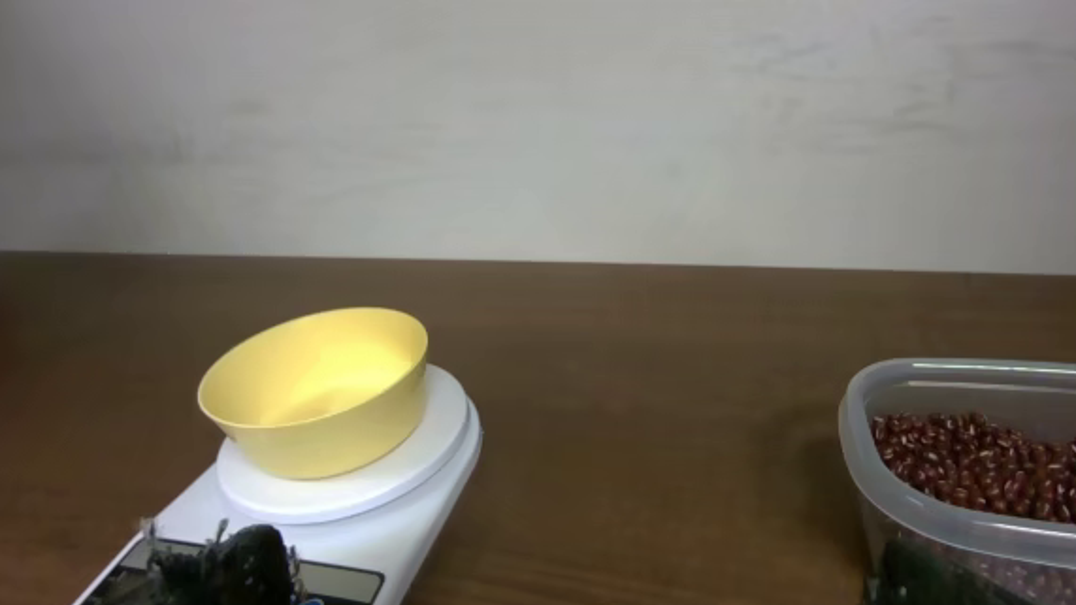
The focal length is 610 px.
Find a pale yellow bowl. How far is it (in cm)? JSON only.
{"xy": [313, 392], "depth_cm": 38.2}
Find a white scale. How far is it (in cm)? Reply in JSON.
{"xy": [358, 519], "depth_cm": 31.2}
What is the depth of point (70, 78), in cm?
67.6
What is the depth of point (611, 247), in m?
0.63
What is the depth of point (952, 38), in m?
0.48
